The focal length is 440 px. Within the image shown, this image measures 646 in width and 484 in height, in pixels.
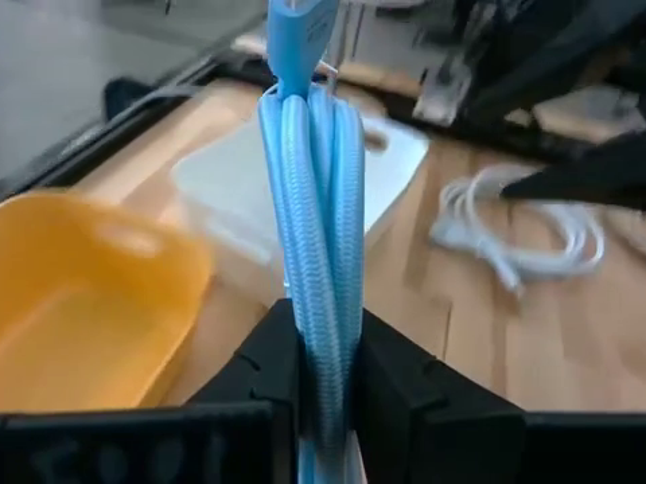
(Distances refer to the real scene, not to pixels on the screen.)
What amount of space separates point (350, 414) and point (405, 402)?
0.089ft

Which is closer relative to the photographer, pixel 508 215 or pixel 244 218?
pixel 244 218

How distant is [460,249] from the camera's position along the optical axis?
42.7 cm

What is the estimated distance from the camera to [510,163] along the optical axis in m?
0.568

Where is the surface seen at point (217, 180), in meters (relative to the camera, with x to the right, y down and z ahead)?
(-0.081, -0.047, 0.328)

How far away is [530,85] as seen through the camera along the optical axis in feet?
0.626

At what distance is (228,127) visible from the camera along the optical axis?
1.766 feet

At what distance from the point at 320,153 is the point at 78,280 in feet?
0.912

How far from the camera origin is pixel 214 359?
0.293 meters

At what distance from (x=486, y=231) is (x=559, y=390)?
0.160m

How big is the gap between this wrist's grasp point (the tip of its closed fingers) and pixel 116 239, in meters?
0.217

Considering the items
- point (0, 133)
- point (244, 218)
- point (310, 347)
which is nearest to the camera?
point (310, 347)

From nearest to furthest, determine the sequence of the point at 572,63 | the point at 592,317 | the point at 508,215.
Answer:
the point at 572,63
the point at 592,317
the point at 508,215

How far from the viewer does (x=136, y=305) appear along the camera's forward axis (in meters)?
0.304

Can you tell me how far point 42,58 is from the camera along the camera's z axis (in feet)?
8.381

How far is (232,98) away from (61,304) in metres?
0.389

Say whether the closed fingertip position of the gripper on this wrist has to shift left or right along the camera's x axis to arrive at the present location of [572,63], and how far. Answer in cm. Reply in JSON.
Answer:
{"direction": "right", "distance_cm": 10.1}

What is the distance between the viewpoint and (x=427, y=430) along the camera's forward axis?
0.056 meters

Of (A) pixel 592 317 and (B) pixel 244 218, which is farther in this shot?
(A) pixel 592 317

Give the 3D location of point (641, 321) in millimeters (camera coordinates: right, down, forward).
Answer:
(270, 68, 390)

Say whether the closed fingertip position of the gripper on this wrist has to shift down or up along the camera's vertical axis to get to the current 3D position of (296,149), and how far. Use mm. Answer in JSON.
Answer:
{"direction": "up", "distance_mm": 40}

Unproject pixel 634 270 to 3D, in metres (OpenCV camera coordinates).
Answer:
(0.300, 0.028, 0.443)

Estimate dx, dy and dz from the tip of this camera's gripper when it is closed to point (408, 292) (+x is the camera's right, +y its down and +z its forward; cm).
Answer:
(7.0, 2.2, 26.3)

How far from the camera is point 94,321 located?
0.968 ft

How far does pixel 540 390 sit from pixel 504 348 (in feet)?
0.122

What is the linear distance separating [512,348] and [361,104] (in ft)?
1.245

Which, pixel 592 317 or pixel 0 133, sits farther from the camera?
pixel 0 133
